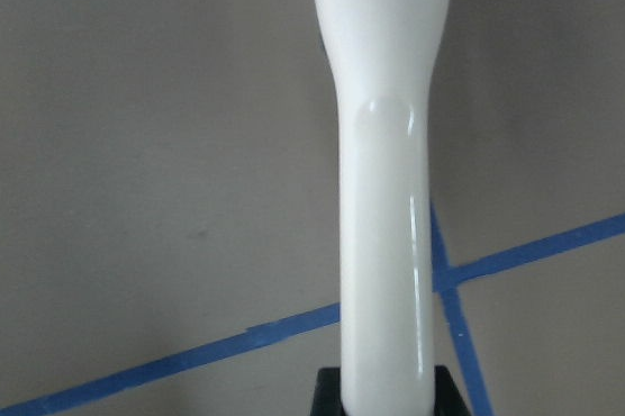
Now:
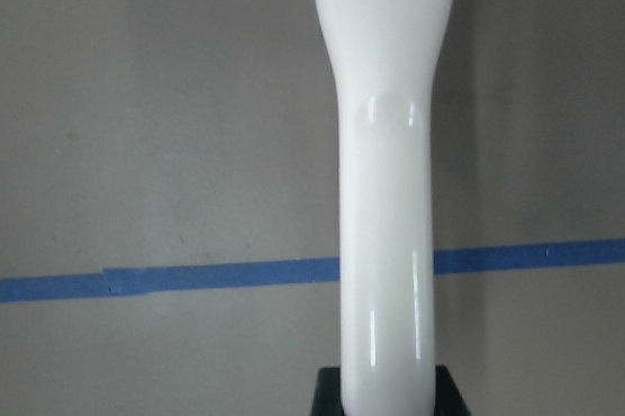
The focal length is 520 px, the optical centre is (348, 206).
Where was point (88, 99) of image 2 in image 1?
[208, 204]
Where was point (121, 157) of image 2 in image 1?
[241, 241]
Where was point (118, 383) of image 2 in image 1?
out of view
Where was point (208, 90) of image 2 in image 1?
[296, 175]
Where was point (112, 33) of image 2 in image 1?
[217, 151]
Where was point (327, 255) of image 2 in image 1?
hidden
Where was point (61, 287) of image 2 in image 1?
[213, 351]
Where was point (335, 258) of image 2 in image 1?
hidden
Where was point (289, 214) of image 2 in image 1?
hidden
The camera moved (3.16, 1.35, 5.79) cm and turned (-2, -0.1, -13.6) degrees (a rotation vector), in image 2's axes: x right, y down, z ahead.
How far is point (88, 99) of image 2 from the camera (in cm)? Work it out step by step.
In image 1: (208, 204)
Lens distortion: small
Without the rotation = (208, 204) rotated by (2, 0.1, 13.6) degrees = (215, 153)
Shift in x = 215 - 88 = 127 px
Pixels from centre = 215 - 348 = -133 px
Depth = (focal length * move right - pixels from centre * move ahead) / shift = (520 * 3.16 - (-133) * 5.79) / 127 = (1643.2 - (-770.07)) / 127 = 2413.27 / 127 = 19.0 cm
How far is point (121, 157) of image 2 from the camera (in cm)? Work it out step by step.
In image 1: (241, 241)
Lens distortion: small
Without the rotation = (241, 241) rotated by (2, 0.1, 13.6) degrees = (239, 197)
Shift in x = 239 - 121 = 118 px
Pixels from centre = 239 - 348 = -109 px
Depth = (focal length * move right - pixels from centre * move ahead) / shift = (520 * 3.16 - (-109) * 5.79) / 118 = (1643.2 - (-631.11)) / 118 = 2274.31 / 118 = 19.3 cm
